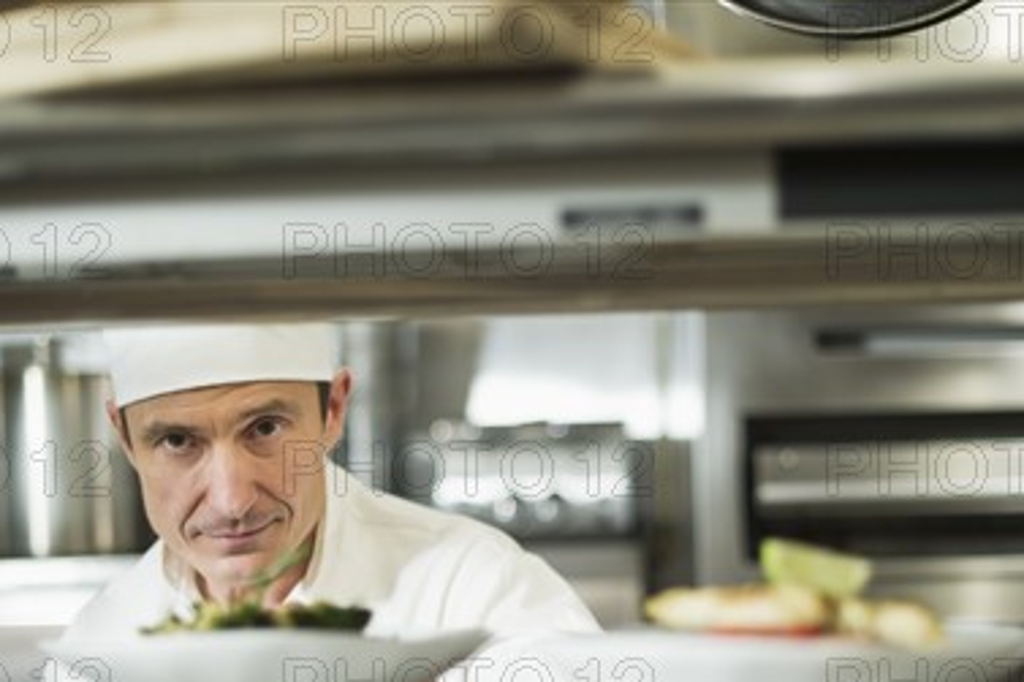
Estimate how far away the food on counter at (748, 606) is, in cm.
83.9
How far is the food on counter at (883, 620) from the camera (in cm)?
81.8
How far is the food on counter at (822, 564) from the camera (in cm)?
86.1
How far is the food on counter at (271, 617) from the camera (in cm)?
88.1
